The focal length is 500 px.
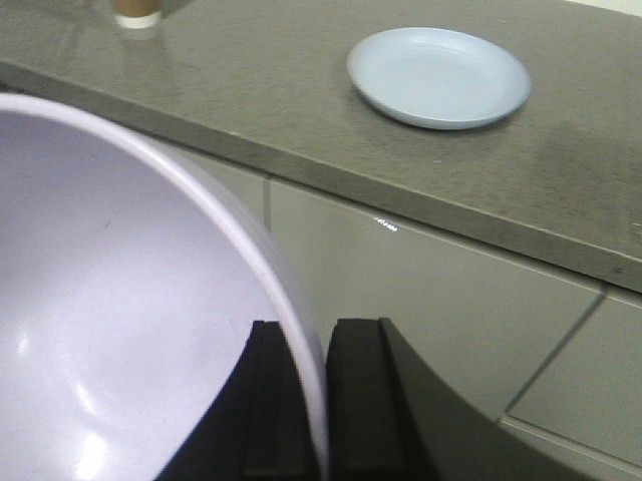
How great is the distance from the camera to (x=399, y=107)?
60.1 cm

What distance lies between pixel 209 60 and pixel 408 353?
2.175 ft

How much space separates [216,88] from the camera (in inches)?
25.37

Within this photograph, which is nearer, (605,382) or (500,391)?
(605,382)

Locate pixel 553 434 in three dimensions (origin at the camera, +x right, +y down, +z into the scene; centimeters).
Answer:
(34.2, 31.0, 73.5)

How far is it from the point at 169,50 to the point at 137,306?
0.620 meters

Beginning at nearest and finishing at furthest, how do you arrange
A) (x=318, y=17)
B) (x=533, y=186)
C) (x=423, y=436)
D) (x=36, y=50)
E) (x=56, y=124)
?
(x=423, y=436), (x=56, y=124), (x=533, y=186), (x=36, y=50), (x=318, y=17)

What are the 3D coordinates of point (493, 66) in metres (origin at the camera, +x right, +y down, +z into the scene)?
(0.233, -0.213, 0.676)

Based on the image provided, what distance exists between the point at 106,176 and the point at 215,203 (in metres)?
0.059

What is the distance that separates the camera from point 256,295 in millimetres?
146

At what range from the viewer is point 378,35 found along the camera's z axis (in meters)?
0.703

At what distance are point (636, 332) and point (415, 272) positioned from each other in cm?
24.5

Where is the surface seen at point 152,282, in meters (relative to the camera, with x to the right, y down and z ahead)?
(-0.054, 0.019, 0.162)

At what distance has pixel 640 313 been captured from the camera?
52.6 cm

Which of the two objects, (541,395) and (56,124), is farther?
(541,395)

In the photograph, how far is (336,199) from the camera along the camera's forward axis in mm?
597

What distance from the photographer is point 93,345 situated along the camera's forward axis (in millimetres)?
170

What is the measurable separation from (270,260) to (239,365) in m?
0.022

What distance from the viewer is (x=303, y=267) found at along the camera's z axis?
71.1 centimetres

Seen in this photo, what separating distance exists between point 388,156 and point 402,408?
1.613 ft

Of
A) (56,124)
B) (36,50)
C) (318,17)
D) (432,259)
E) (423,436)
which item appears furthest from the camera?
(318,17)

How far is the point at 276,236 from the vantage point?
0.699 meters
